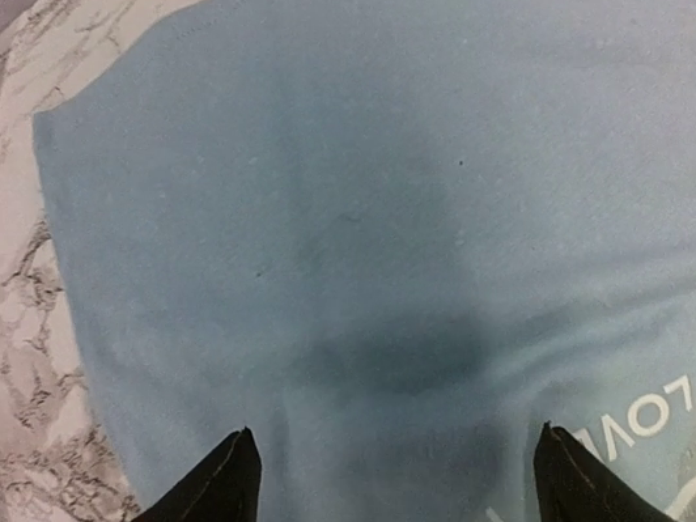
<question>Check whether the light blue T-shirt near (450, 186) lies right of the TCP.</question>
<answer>yes</answer>
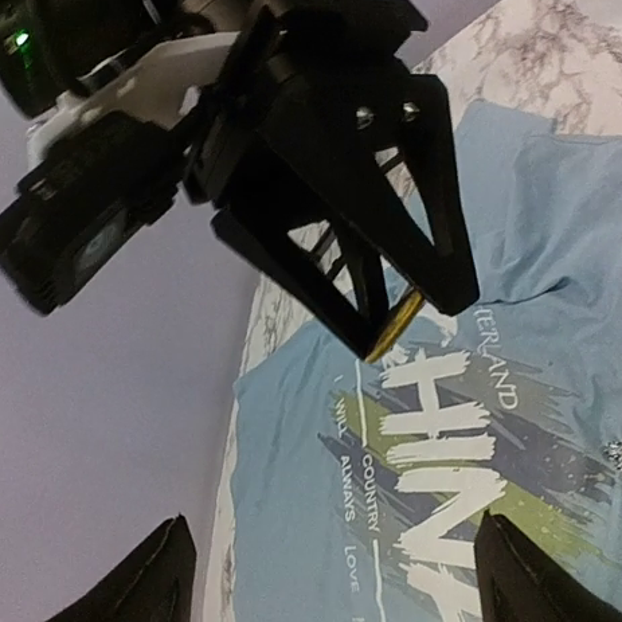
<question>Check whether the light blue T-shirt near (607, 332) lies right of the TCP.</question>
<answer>yes</answer>
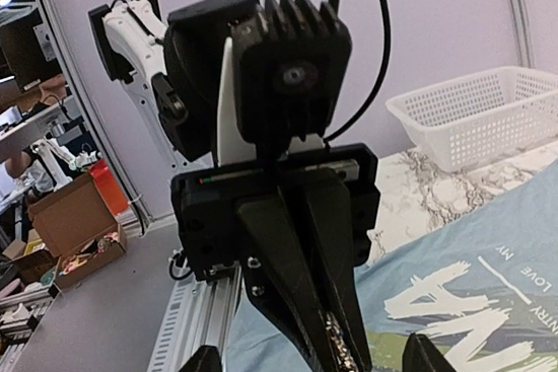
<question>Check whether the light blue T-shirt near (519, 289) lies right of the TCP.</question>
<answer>yes</answer>
